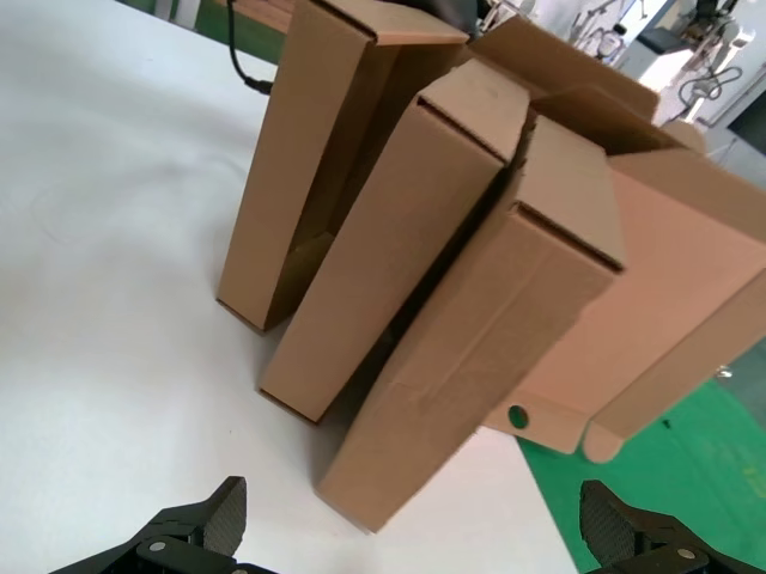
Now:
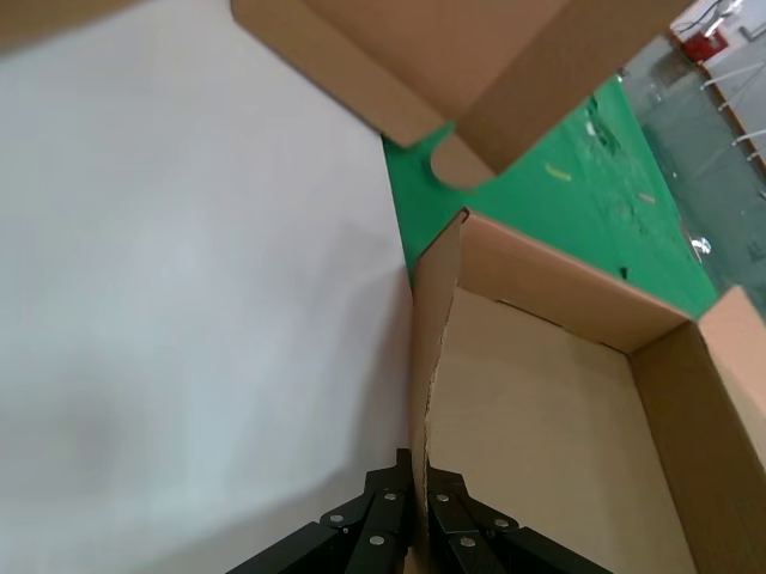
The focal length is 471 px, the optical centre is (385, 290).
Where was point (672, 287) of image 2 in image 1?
[707, 422]
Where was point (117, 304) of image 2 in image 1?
[423, 555]
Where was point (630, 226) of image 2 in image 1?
hidden
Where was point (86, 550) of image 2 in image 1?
out of view
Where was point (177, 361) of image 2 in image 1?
out of view
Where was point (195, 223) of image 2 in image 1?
[434, 493]
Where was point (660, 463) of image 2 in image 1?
out of view
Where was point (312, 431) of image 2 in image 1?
out of view
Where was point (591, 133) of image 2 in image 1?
hidden
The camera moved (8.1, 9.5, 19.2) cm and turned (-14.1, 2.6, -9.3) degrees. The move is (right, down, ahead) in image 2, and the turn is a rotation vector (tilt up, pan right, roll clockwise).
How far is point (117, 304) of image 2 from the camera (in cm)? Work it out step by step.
Match in image 1: (423, 555)
Lens distortion: small
Without the rotation = (423, 555) rotated by (14.1, -2.6, 9.3) degrees = (369, 419)
Parallax in x = 369 - 117 = 252 px
Pixels from centre = 369 - 385 = -16 px
Depth = (focal length * move right - pixels from centre * move ahead) / parallax = (471 * 8.1 - (-16) * 19.2) / 252 = (3815.1 - (-307.2)) / 252 = 4122.3 / 252 = 16.4 cm
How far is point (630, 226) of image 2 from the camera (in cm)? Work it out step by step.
Match in image 1: hidden, so can't triangulate
Depth ~ 55.1 cm
